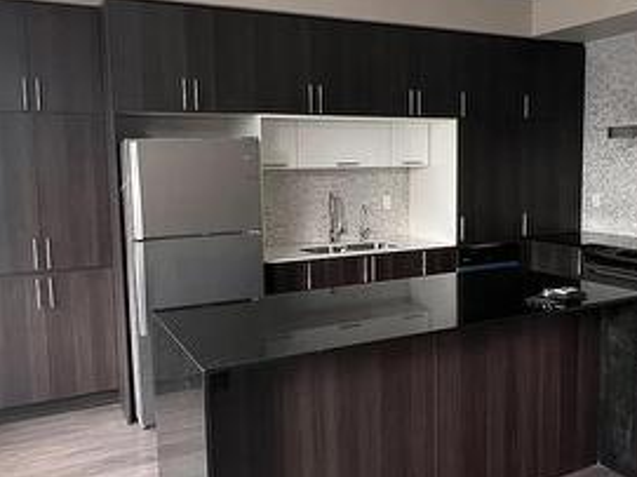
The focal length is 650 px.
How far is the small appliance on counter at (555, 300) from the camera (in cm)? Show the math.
Endpoints: (526, 302), (585, 295)
Physical span: about 25.0 cm
Span in pixels = sqrt((585 - 526)^2 + (302 - 295)^2) = 59 px
Depth = focal length * physical span / span in pixels = 650 * 25.0 / 59 = 275.4 cm
